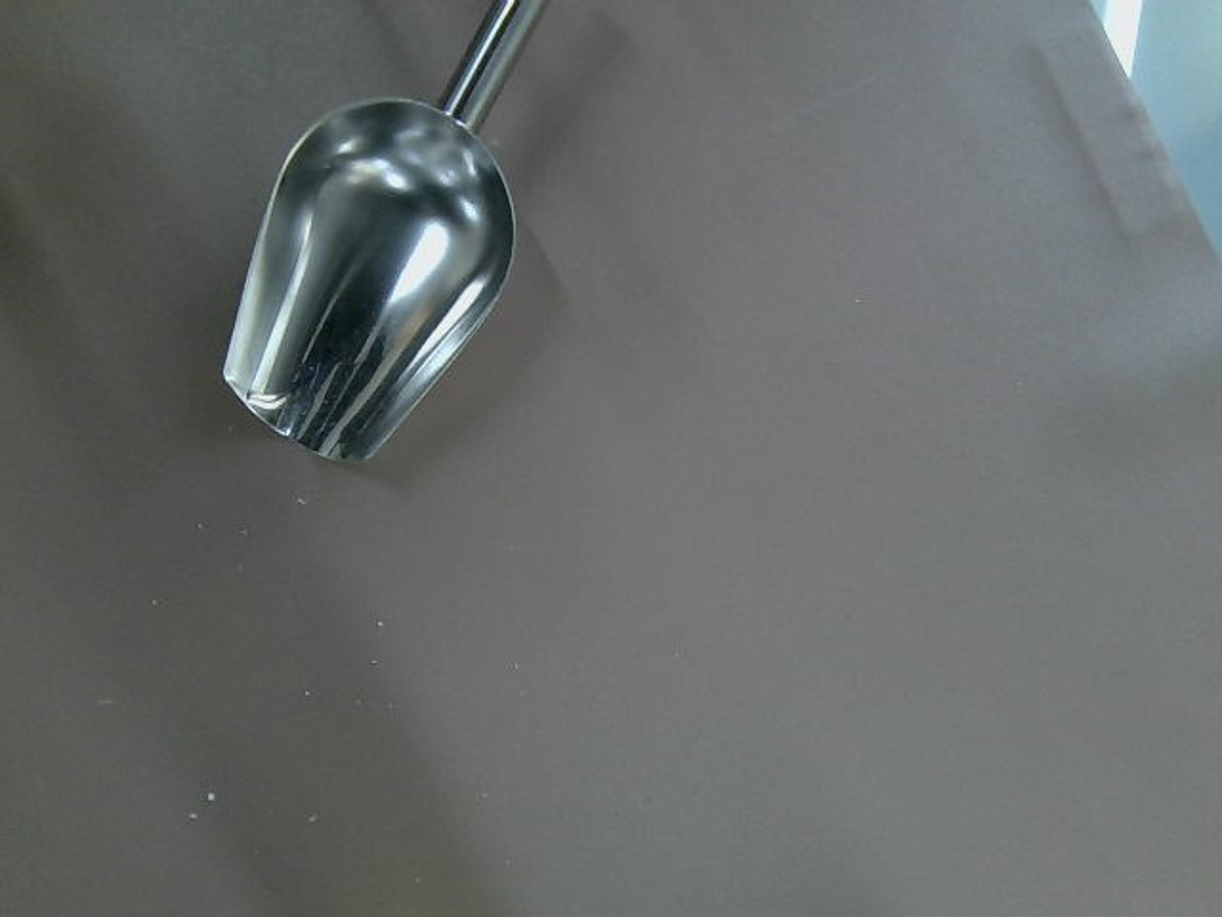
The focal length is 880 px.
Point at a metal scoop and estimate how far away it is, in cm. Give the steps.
Location: (375, 277)
Opposite edges: (277, 179), (512, 253)
Size in the image = √((512 - 277)² + (253 - 179)²) = 246 px
Real size ≈ 9.5 cm
Depth = focal length · real size / size in the image = 880 · 9.5 / 246 = 34.0 cm
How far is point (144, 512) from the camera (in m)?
0.377
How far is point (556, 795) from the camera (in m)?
0.384
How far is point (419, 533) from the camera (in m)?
0.383
